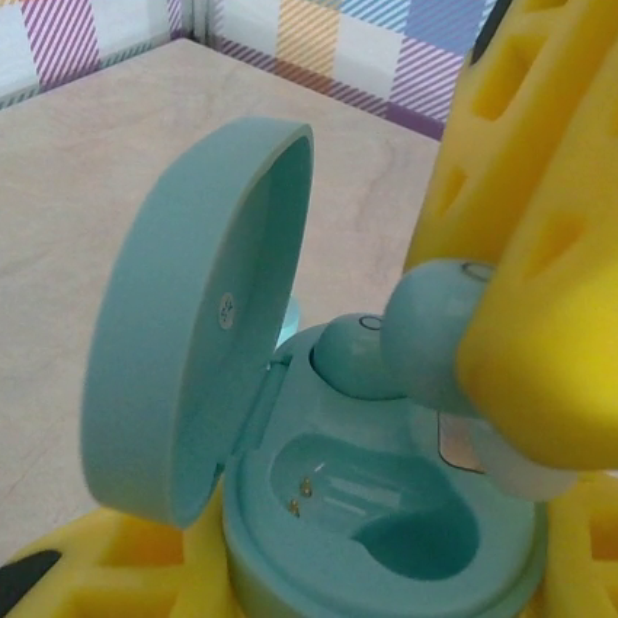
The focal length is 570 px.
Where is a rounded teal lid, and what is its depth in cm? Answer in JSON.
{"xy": [198, 290], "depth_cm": 5.0}
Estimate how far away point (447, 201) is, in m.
0.063
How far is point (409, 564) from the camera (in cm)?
6.8
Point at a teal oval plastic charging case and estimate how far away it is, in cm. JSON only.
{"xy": [351, 522], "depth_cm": 6.7}
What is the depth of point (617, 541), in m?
0.068
